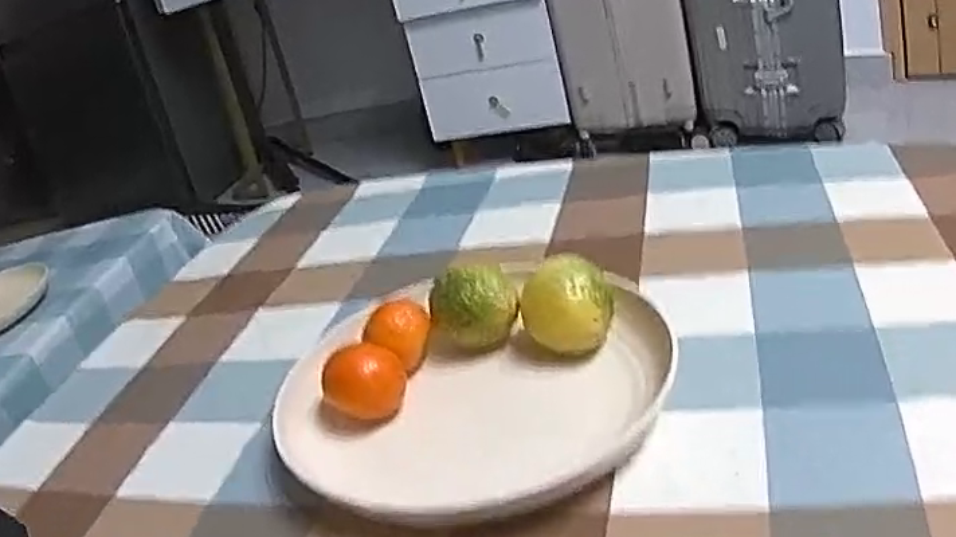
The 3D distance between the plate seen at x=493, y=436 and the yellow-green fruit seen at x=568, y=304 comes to 2.9 inches.
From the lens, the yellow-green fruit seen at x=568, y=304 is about 15.4 inches away.
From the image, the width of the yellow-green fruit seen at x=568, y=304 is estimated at 1.8 inches.
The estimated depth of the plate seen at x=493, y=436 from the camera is 14.8 inches.
